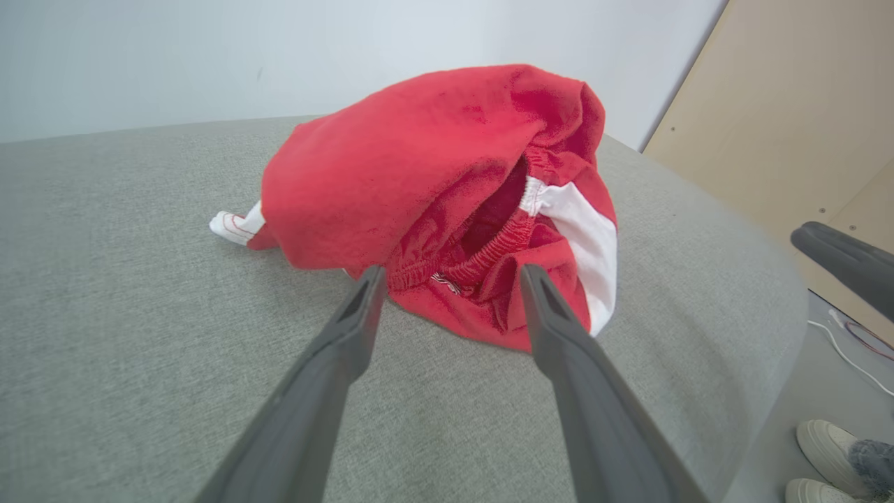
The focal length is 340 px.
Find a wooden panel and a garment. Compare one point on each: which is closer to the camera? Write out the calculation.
Wooden panel: at (789, 126), depth ≈ 90.0 cm
Garment: at (433, 188), depth ≈ 14.6 cm
Comparison: 14.6 < 90.0
Answer: garment
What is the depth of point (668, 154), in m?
1.163
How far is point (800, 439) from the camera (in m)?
0.593
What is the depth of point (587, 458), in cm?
6.2
